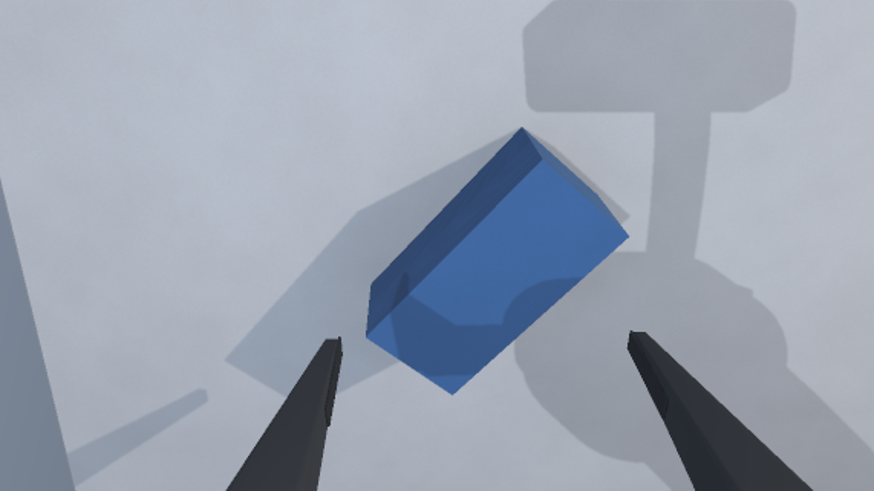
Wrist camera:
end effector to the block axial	4.4 cm
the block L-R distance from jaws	0.6 cm right
